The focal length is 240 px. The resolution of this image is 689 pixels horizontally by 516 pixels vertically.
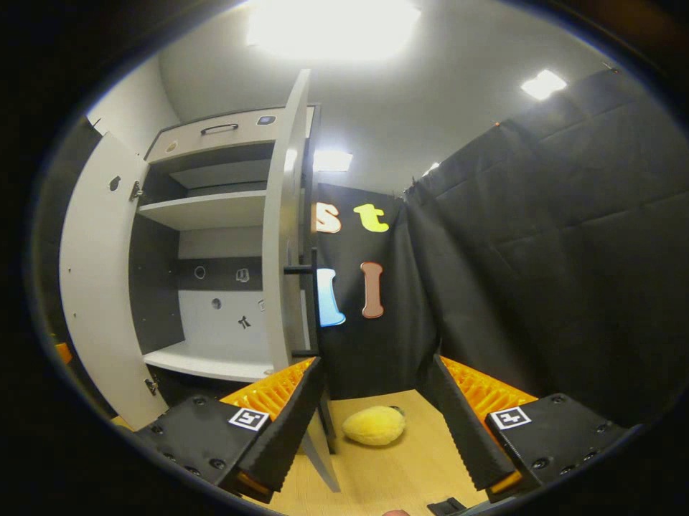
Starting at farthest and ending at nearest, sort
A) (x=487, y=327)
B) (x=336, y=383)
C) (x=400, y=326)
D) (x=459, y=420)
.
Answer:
(x=400, y=326) > (x=336, y=383) > (x=487, y=327) > (x=459, y=420)

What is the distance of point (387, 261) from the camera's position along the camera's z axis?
1188 millimetres

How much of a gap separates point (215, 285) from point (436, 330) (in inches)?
42.25

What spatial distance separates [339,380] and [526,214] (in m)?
1.153

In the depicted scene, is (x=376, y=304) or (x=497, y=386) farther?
(x=376, y=304)

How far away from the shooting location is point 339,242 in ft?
3.649

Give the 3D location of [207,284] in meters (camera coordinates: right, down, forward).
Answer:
(-0.493, 0.103, 0.696)

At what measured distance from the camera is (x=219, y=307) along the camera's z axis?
27.21 inches

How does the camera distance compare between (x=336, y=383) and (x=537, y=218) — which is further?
(x=336, y=383)

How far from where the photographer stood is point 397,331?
43.14 inches

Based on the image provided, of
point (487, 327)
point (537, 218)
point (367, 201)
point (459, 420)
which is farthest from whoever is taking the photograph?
point (367, 201)

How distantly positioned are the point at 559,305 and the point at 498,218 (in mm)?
484

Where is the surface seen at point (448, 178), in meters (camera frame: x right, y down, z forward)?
(0.556, -0.500, 1.077)

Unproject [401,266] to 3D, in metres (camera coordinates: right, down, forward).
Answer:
(0.324, 0.053, 1.262)

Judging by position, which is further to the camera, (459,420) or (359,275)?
(359,275)

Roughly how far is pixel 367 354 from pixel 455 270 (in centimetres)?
64.4

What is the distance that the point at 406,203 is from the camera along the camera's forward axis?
1.451 meters

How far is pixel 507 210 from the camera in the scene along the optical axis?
2.397 feet

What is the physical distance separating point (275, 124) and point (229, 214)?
1.090ft

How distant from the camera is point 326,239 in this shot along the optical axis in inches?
42.81

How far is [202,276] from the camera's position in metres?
0.697

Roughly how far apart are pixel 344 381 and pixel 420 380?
44.7 cm

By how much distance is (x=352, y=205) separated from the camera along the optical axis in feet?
4.116
